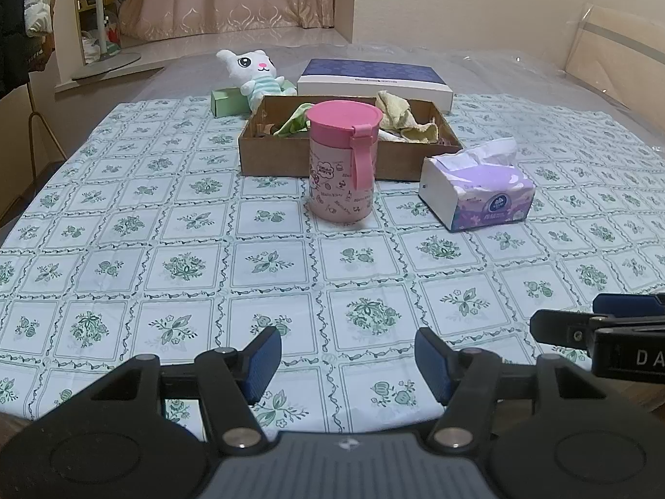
The distance between the lens and the cardboard box is 52.1 centimeters.
The object referred to as the pink cup is roughly 15.9 centimeters long.
The real-world distance between the plush cat at (254, 70) and the tablecloth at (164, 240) is approximately 44.7 centimeters.
The vector from the cardboard box at (280, 160) to the pink cup at (342, 163) has a length of 14.4 centimeters.
Seen from the camera, the pink cup lies at a depth of 41.5 centimeters.
